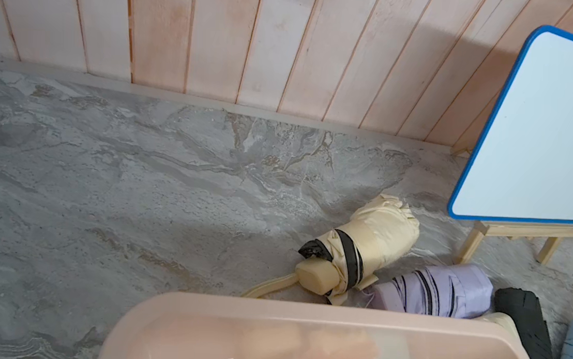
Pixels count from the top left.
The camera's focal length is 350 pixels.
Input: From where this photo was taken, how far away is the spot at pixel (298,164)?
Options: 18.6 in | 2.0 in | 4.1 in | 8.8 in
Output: 18.6 in
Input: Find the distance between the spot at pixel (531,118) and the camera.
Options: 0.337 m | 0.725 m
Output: 0.337 m
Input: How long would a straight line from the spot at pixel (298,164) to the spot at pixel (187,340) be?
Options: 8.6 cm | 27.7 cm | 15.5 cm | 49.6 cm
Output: 27.7 cm
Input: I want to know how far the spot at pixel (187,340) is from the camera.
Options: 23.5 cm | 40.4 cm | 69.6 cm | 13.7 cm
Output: 23.5 cm
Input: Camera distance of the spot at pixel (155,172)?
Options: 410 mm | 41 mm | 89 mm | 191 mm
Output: 410 mm
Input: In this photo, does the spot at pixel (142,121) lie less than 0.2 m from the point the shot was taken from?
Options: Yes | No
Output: No
